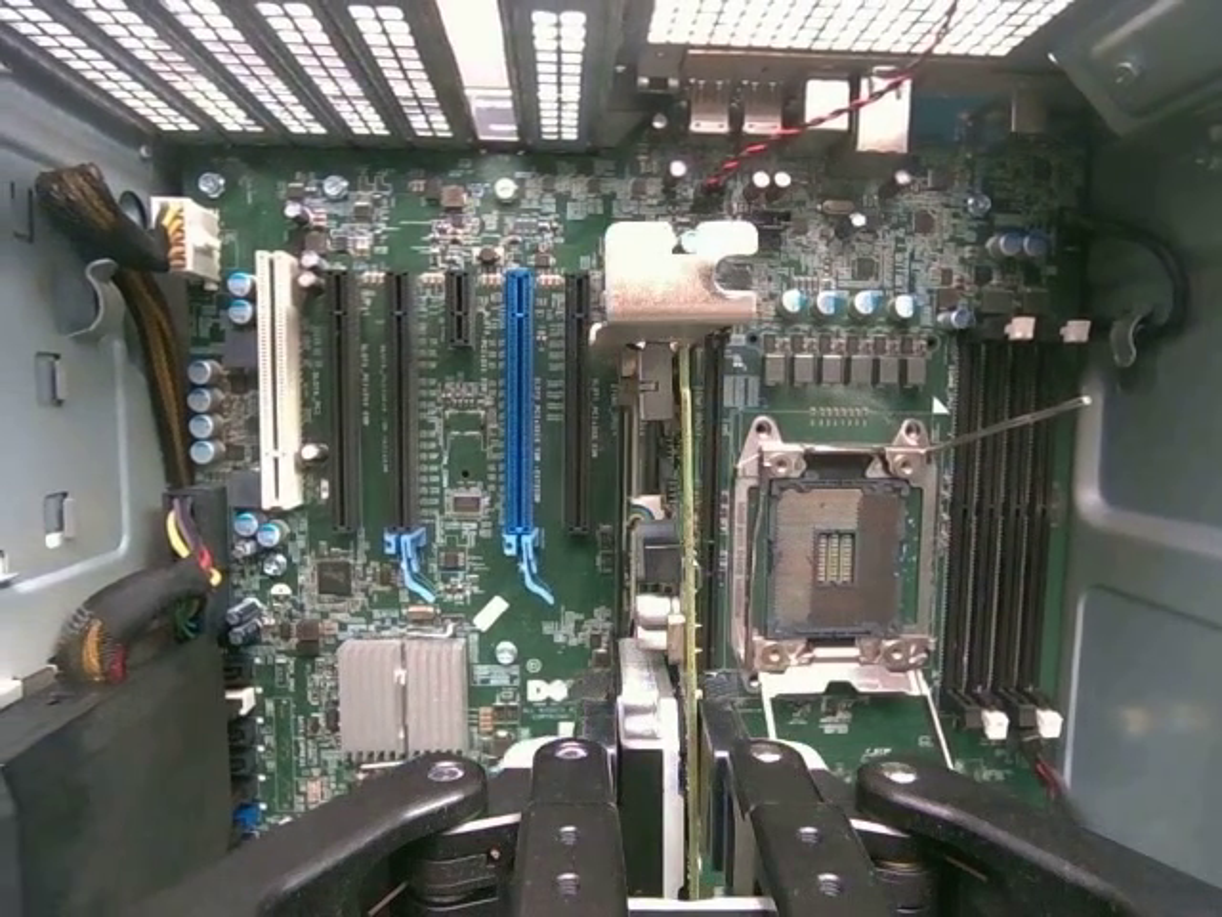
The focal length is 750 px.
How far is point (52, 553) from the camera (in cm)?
20.4
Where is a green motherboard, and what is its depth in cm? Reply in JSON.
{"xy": [459, 478], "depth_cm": 26.9}
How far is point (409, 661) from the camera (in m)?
0.263
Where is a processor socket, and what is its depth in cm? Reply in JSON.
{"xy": [835, 554], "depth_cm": 27.8}
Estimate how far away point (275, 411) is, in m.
0.250
